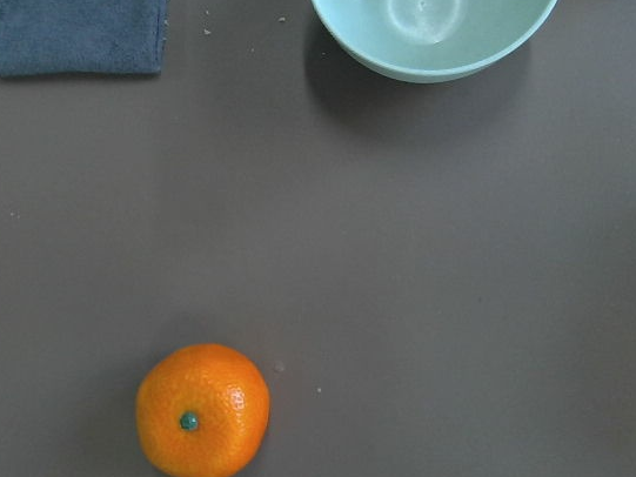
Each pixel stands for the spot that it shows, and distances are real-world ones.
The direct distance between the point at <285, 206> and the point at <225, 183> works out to 0.041 meters.
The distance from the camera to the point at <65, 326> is 0.344 meters.
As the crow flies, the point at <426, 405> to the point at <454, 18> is 0.231 meters.
